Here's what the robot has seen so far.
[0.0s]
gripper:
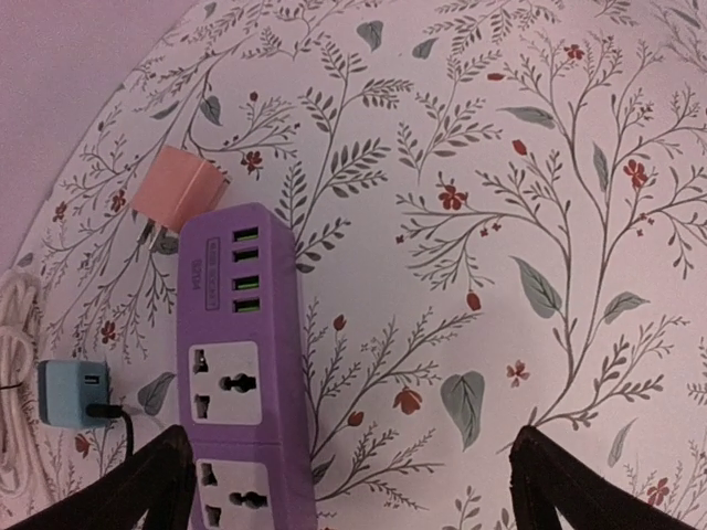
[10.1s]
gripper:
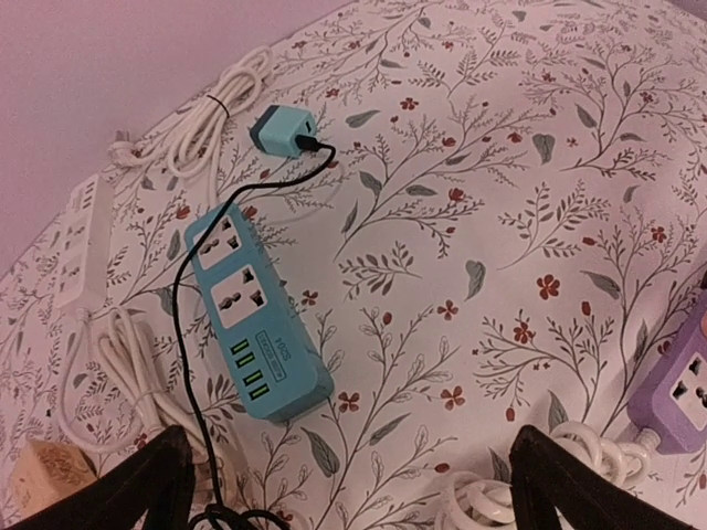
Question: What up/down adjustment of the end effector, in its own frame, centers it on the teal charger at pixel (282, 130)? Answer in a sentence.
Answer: The up/down offset of the teal charger at pixel (282, 130) from the tool axis, in the end effector's frame, is 0.058 m up.

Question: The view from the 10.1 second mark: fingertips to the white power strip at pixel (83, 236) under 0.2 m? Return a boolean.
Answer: False

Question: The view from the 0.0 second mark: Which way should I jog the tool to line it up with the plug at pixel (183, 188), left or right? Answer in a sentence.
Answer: The plug at pixel (183, 188) is positioned to the gripper's left.

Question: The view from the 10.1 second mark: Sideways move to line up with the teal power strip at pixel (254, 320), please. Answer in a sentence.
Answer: The off-center distance of the teal power strip at pixel (254, 320) from the gripper centerline is 0.059 m left.

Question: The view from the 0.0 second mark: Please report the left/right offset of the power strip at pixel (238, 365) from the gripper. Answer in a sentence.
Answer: Measured sideways from the fingers, the position of the power strip at pixel (238, 365) is 0.046 m left.

